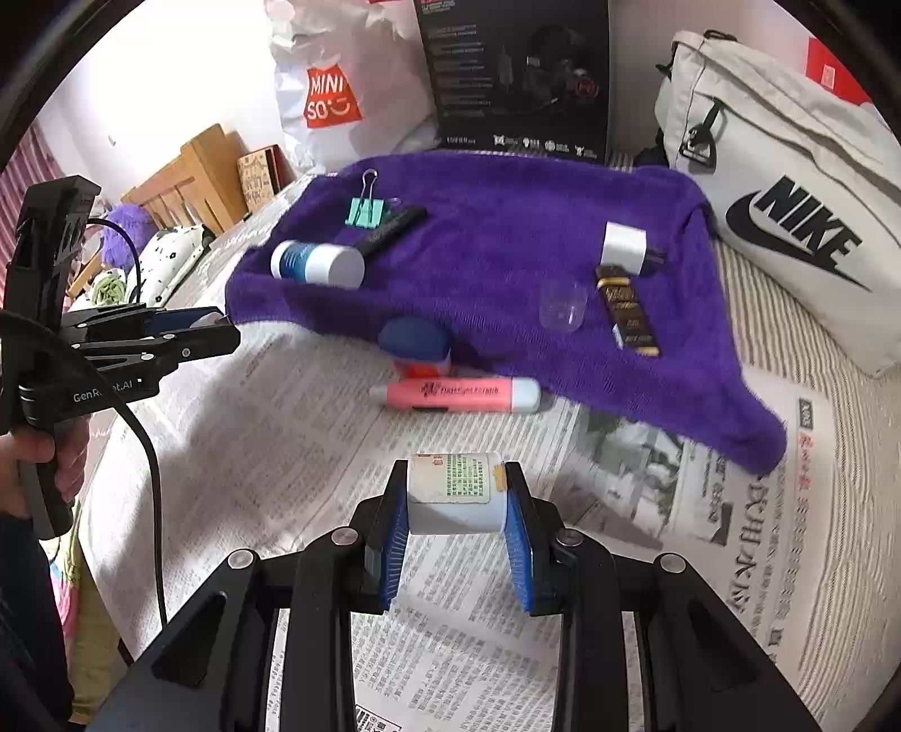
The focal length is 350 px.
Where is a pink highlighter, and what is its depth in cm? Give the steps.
Pixel: (495, 392)
Edges: (369, 392), (540, 395)
Apparent size = √((540 - 369)² + (395 - 392)²) = 171 px
Actual size ≈ 8.9 cm
Depth = focal length × actual size / apparent size = 350 × 8.9 / 171 = 18.2 cm
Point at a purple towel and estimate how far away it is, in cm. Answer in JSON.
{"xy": [508, 224], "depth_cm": 25.5}
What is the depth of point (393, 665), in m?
0.111
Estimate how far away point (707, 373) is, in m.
0.126
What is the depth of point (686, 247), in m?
0.200
